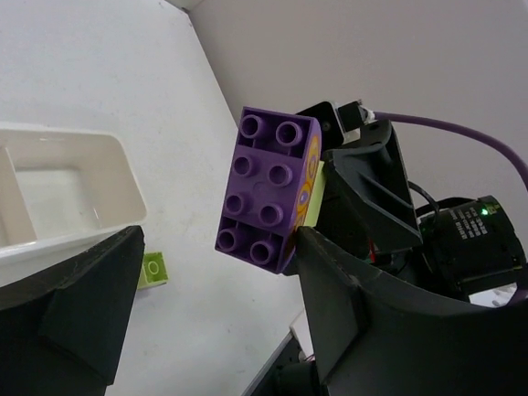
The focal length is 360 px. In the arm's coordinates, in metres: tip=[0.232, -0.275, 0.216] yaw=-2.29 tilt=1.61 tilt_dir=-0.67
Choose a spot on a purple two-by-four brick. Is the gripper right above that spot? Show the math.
Purple two-by-four brick: at (275, 150)
Where the gripper would land: (223, 233)
Gap right in the image ≈ -0.008 m (measured in the arm's xy plane; from this camera angle, the point appears right of the landing spot)
Gap up in the image ≈ 0.021 m
Image right, in the arm's axes = (cos(yaw), sin(yaw)) = (cos(-2.29), sin(-2.29)) = (-0.659, -0.752)
Image up, in the arm's axes = (-sin(yaw), cos(yaw)) = (0.752, -0.659)
Move = gap right × image right + gap up × image up = -0.008 × (-0.659, -0.752) + 0.021 × (0.752, -0.659) = (0.021, -0.008) m
New position = tip + move = (0.232, -0.275) + (0.021, -0.008) = (0.253, -0.283) m
Length of the move = √(0.021² + (-0.008)²) = 0.022 m
Lined up (within 0.02 m)? 0.022 ≥ 0.02, so no
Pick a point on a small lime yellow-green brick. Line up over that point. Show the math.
Small lime yellow-green brick: at (153, 271)
Where the gripper would land: (223, 233)
Gap right in the image ≈ 0.104 m (measured in the arm's xy plane; from this camera angle, the point appears left of the landing spot)
Gap up in the image ≈ 0.097 m (measured in the arm's xy plane; from this camera angle, the point appears below the landing spot)
Image right, in the arm's axes = (cos(yaw), sin(yaw)) = (cos(-2.29), sin(-2.29)) = (-0.659, -0.752)
Image up, in the arm's axes = (-sin(yaw), cos(yaw)) = (0.752, -0.659)
Move = gap right × image right + gap up × image up = 0.104 × (-0.659, -0.752) + 0.097 × (0.752, -0.659) = (0.004, -0.142) m
New position = tip + move = (0.232, -0.275) + (0.004, -0.142) = (0.236, -0.417) m
Length of the move = √(0.004² + (-0.142)²) = 0.142 m
Lined up to begin with (within 0.02 m)? 0.142 ≥ 0.02, so no
